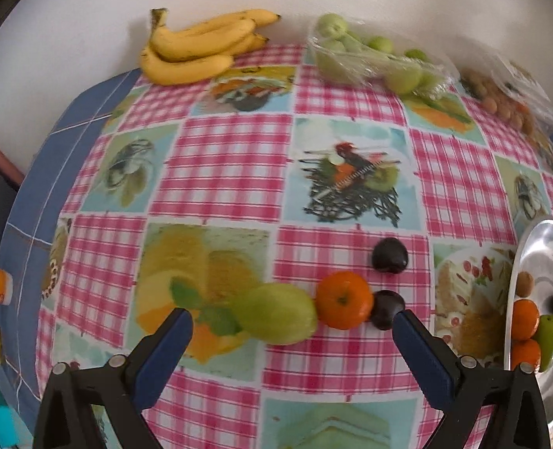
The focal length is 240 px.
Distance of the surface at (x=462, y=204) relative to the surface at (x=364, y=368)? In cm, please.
The distance is about 16.8 centimeters.
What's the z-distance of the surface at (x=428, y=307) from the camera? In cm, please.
It's about 14.5 centimeters away.
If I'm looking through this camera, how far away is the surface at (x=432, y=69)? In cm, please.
About 18.5 centimeters.
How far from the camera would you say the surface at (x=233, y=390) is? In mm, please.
I'd say 136 millimeters.
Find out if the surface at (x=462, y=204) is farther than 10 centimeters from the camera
Yes.
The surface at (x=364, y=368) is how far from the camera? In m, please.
The surface at (x=364, y=368) sits about 0.134 meters away.
